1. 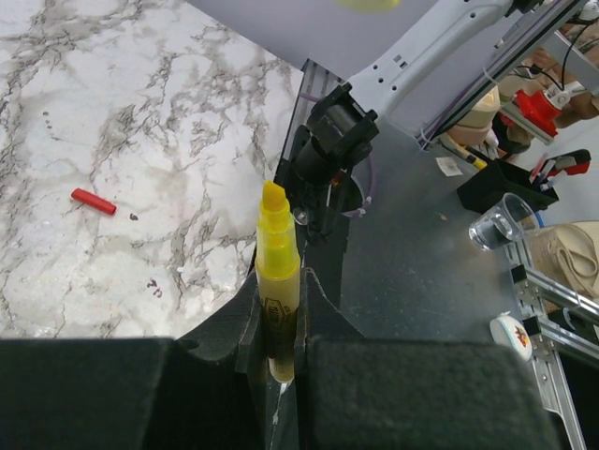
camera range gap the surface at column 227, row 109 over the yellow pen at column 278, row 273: 18.4 inches.
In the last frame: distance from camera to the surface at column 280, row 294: 3.8 inches.
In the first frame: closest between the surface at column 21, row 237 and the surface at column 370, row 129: The surface at column 21, row 237.
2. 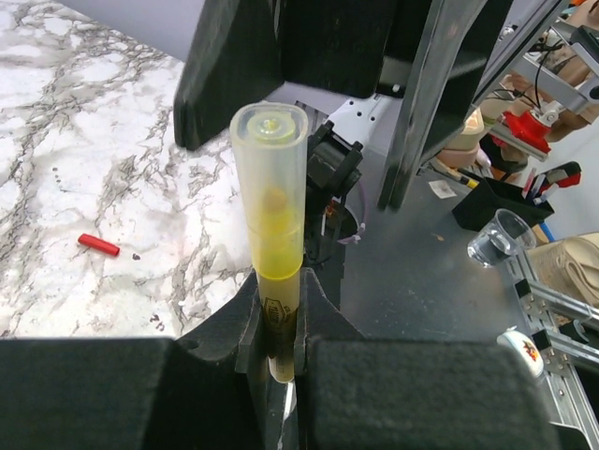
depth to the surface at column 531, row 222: 30.6 inches.
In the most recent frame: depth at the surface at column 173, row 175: 20.5 inches.
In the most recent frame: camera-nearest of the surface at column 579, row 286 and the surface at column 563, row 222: The surface at column 579, row 286.
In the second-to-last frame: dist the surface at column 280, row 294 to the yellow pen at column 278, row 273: 0.4 inches.
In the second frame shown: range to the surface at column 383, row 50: 5.3 inches.
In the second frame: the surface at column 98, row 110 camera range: 21.1 inches.
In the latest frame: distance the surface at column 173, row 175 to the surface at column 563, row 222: 107.6 inches.
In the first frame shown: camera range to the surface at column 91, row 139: 16.4 inches.
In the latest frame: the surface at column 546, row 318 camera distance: 27.6 inches.
